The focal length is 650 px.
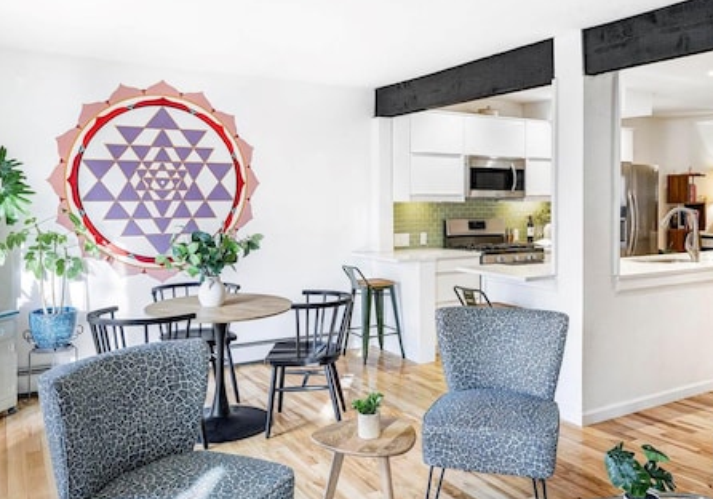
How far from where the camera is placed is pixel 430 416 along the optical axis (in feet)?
8.96

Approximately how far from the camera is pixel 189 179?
5.24 metres

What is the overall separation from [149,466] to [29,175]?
3.11 m

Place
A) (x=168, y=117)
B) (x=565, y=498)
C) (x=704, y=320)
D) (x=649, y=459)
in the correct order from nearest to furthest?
(x=649, y=459), (x=565, y=498), (x=704, y=320), (x=168, y=117)

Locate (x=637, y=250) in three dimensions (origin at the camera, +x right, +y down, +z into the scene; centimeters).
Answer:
(295, 1, 663)

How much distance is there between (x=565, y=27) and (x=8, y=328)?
3.94 metres

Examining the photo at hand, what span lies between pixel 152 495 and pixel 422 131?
14.8 feet

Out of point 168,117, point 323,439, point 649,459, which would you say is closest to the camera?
point 649,459

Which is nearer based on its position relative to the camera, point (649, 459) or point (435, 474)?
point (649, 459)

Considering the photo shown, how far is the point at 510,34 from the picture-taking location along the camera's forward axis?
3936 mm

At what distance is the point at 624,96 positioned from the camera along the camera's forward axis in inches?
226

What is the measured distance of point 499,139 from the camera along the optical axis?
6.49m

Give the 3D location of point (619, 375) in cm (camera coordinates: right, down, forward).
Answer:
(165, 78, 397)

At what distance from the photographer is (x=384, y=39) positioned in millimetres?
4160

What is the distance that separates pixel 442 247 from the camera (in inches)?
267

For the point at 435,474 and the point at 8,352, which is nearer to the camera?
the point at 435,474

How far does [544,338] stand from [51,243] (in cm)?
339

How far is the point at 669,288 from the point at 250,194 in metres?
3.32

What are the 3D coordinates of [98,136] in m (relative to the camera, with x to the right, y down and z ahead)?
(-1.89, -0.83, 4.91)

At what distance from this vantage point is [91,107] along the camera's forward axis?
487 cm

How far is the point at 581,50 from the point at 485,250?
307cm

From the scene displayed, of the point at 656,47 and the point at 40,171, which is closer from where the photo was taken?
the point at 656,47

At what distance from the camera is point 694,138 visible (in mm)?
7341
